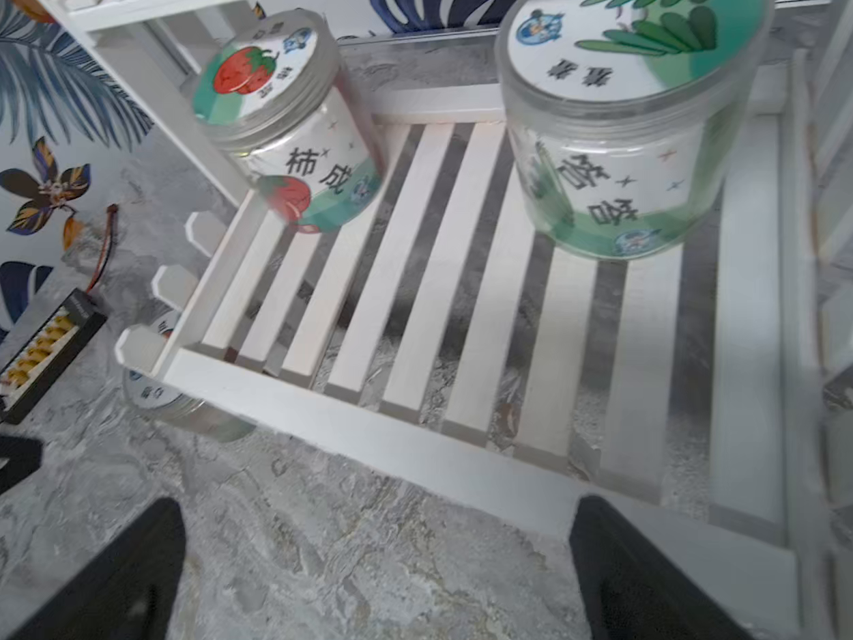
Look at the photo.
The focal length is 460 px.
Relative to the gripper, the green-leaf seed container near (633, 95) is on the right.
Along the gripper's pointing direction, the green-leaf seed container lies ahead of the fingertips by 8 cm.
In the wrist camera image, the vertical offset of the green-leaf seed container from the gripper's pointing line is 7 cm up.
